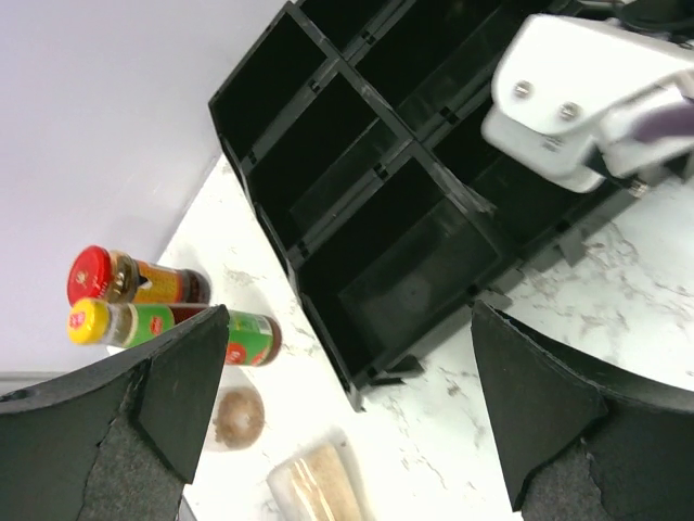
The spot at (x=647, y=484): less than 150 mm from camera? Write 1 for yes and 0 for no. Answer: 1
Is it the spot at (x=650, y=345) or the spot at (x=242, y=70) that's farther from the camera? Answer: the spot at (x=242, y=70)
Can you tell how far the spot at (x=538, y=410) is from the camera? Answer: approx. 95 mm
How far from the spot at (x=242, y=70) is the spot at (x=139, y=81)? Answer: approx. 119 mm
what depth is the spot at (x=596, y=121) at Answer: approx. 132 mm
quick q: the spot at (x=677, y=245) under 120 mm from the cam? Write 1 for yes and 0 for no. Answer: 0
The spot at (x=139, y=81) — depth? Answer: approx. 467 mm
